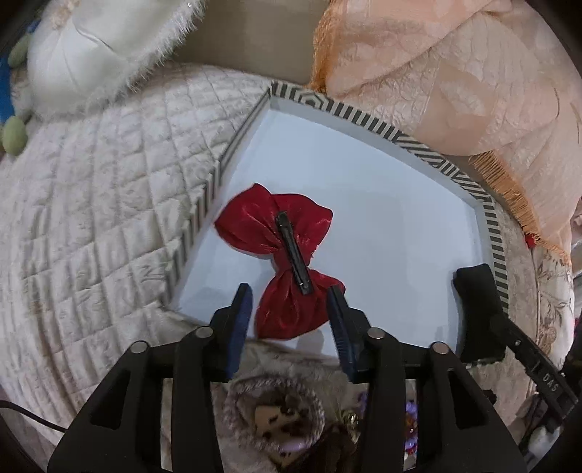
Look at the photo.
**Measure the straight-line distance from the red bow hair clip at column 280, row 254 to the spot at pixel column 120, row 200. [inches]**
5.7 inches

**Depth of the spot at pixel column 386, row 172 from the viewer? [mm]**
The depth is 219 millimetres.

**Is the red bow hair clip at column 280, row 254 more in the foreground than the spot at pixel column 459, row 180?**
yes

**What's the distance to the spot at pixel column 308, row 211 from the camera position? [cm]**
I'd say 15.9 centimetres.

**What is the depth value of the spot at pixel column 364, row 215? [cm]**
I'd estimate 18.9 centimetres.

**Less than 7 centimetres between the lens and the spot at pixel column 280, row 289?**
no

